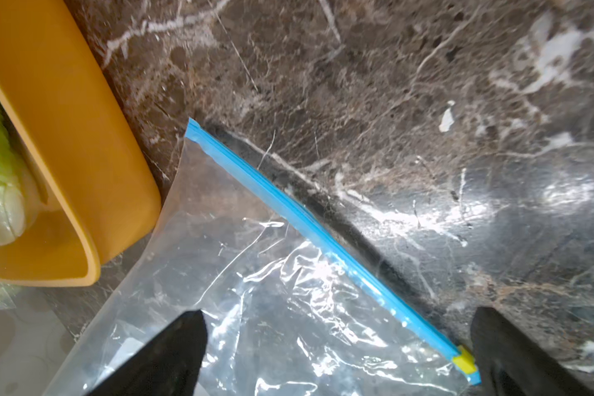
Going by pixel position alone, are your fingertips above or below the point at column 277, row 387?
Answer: Above
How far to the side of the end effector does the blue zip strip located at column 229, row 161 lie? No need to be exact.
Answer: Left by 8 cm
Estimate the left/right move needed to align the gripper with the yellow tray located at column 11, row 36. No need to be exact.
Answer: Left by 21 cm
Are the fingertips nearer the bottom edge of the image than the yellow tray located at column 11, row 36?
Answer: Yes
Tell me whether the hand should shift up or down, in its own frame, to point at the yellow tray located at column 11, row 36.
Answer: Up
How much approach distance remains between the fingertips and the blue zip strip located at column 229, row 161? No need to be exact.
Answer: About 12 cm
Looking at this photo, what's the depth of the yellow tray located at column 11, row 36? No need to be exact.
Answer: About 18 cm
